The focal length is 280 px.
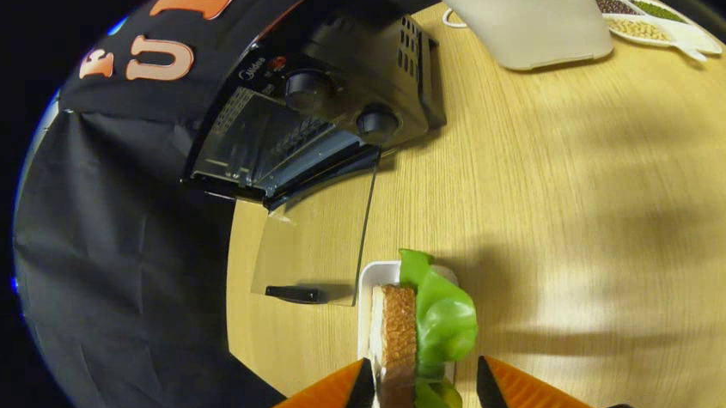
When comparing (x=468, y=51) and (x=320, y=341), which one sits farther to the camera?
(x=320, y=341)

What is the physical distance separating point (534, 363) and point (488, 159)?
196 millimetres

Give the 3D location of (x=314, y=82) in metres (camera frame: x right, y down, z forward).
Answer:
(-0.039, -0.100, 0.184)

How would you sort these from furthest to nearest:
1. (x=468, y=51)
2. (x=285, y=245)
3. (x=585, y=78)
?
1. (x=285, y=245)
2. (x=468, y=51)
3. (x=585, y=78)

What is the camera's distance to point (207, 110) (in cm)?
22.8

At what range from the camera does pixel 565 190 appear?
169 millimetres

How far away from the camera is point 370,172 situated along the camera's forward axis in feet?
1.058

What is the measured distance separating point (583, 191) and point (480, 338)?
15.5 cm

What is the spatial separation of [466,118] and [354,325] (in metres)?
0.271

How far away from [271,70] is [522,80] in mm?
220

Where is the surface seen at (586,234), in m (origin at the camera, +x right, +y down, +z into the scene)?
(0.154, 0.018, 0.150)

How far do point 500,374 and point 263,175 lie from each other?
1.423ft

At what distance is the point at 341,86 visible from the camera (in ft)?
0.641

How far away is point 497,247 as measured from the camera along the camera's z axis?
196 millimetres

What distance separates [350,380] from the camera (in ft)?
0.352

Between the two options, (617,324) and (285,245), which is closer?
(617,324)

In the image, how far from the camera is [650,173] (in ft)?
0.397

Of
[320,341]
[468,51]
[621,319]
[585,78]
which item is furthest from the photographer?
[320,341]

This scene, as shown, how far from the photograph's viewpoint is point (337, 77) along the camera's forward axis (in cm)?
18.8

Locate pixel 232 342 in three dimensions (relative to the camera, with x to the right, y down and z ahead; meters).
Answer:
(-0.381, 0.401, 0.622)

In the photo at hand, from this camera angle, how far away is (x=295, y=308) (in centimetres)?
36.9

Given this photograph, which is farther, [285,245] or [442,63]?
[285,245]

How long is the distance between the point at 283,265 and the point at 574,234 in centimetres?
39.2
